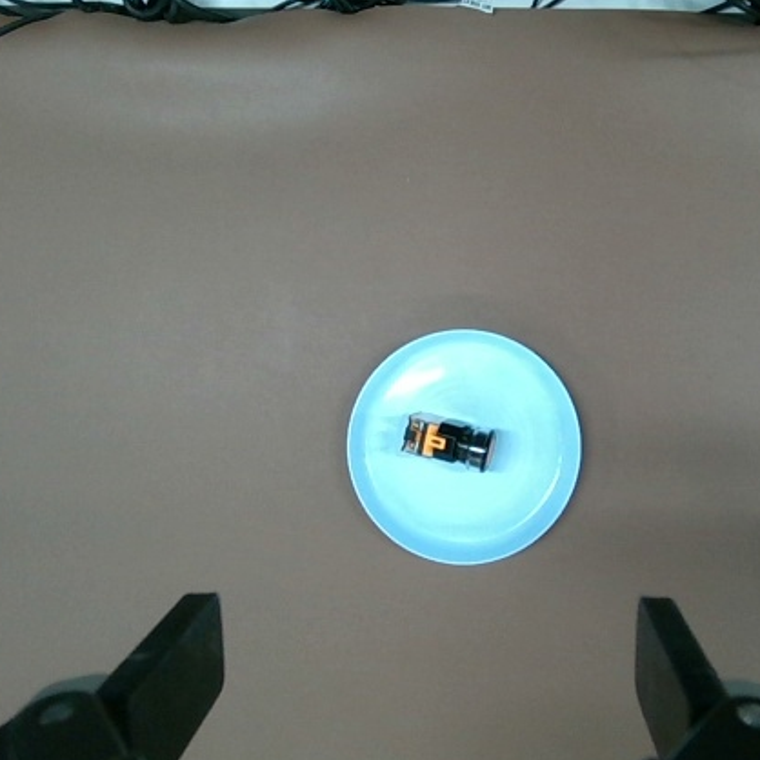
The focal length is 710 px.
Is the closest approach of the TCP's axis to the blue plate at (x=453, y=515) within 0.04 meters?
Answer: no
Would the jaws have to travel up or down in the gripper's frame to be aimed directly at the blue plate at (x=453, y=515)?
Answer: down
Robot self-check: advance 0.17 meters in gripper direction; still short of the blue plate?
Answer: yes
